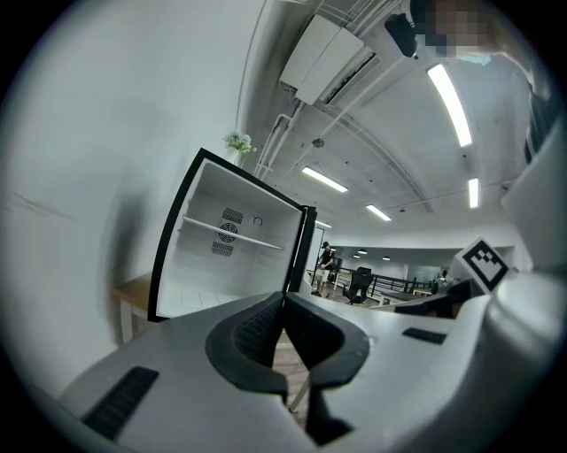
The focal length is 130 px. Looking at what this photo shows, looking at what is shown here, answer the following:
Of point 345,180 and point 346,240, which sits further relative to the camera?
point 346,240

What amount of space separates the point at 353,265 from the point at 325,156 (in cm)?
449.0

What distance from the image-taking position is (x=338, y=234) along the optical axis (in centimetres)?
535.6

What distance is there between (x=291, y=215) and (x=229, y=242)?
28.6 cm

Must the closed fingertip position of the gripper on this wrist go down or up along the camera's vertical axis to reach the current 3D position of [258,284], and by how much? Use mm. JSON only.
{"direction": "down", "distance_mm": 200}

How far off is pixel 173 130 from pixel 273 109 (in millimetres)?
2703

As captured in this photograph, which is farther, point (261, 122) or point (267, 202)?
point (261, 122)

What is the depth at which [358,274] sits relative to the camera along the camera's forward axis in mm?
2710

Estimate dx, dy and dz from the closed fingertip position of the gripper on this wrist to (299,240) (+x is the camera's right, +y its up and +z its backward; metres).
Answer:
(0.047, 0.002, -0.390)

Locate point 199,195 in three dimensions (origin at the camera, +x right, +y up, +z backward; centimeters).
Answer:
(-32.4, 12.2, -45.7)

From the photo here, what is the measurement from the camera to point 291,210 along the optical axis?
511 mm

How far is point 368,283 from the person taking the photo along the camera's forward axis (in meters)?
2.576

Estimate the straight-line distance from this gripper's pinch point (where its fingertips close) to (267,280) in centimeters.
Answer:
44.9

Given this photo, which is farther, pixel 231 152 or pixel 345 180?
pixel 345 180

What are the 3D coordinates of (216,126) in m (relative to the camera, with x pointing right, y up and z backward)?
(-0.497, 0.735, -0.787)

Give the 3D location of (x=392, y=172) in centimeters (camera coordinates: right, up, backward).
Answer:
(281.7, 141.2, -281.2)

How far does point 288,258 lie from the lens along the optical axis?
487mm

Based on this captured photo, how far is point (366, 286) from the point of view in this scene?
259.2cm

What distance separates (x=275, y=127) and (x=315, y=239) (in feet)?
7.268

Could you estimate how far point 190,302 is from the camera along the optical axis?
0.335m

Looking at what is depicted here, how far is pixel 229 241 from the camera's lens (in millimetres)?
545

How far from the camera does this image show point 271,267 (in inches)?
21.06

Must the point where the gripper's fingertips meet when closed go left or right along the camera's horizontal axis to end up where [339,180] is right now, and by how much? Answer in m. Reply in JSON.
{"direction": "right", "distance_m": 1.762}

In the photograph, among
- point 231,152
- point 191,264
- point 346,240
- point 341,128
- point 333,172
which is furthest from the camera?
point 346,240

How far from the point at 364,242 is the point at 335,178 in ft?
9.099

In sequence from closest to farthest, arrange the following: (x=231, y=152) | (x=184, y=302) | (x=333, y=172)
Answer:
(x=184, y=302), (x=231, y=152), (x=333, y=172)

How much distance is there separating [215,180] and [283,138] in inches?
87.19
